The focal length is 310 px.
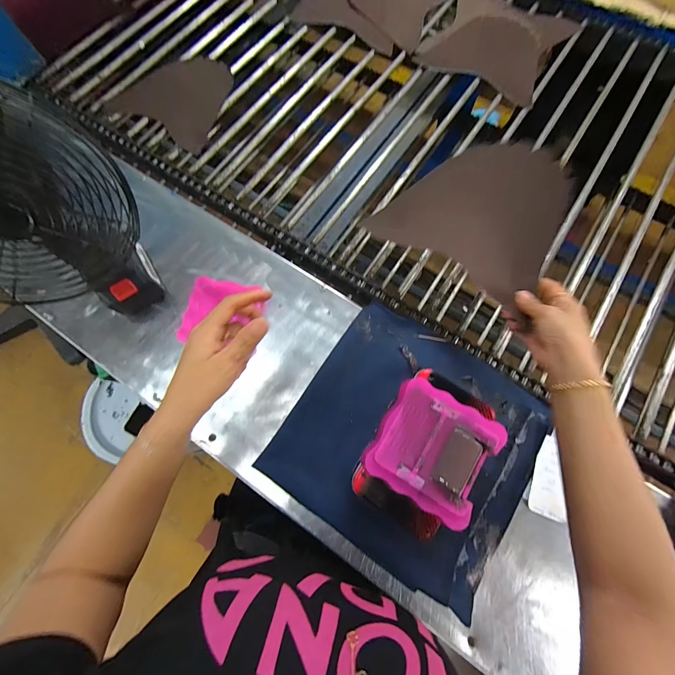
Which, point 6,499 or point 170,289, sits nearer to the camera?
point 170,289

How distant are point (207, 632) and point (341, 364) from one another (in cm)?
30.9

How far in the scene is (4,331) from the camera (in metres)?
1.182

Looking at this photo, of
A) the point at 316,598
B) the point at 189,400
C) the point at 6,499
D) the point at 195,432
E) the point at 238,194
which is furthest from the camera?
the point at 6,499

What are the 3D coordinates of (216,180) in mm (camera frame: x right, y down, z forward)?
(-226, -295, 590)

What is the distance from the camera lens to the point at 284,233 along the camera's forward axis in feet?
1.814

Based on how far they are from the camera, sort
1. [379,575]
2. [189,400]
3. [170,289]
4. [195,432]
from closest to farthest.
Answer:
[189,400]
[379,575]
[195,432]
[170,289]

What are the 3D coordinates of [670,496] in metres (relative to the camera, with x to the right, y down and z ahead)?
(0.431, 0.206, 0.407)

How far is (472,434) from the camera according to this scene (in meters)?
0.307

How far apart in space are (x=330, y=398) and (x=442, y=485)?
191mm

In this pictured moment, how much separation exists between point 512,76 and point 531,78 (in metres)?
0.037

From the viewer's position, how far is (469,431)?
30.8cm

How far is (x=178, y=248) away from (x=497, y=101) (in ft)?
2.203

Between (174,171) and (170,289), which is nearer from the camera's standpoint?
(170,289)

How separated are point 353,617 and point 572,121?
0.860 m

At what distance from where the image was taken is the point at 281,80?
666 millimetres

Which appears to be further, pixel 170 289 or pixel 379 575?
pixel 170 289

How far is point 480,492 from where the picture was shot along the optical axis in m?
0.409

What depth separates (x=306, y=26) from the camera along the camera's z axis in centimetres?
69.9

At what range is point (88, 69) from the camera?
26.45 inches

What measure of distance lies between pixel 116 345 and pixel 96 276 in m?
0.120

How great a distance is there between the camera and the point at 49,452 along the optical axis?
1251 millimetres

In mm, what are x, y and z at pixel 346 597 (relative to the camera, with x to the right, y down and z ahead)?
(7, 210, 255)
